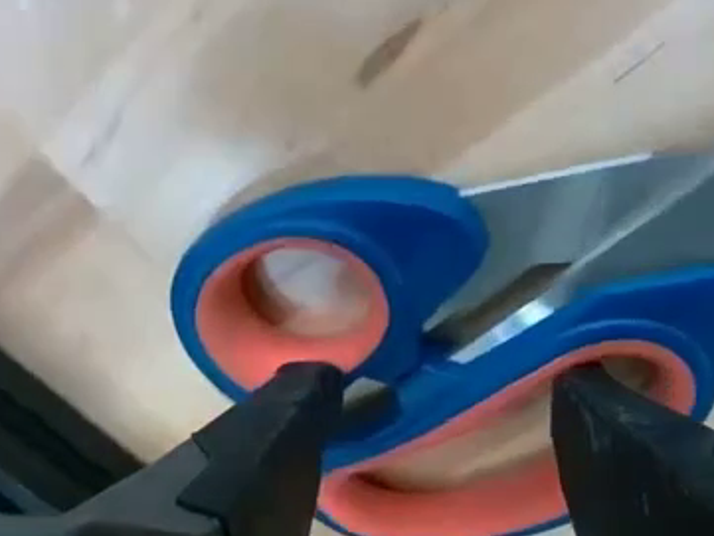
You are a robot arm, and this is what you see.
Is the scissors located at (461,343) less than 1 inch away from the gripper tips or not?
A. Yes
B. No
A. Yes
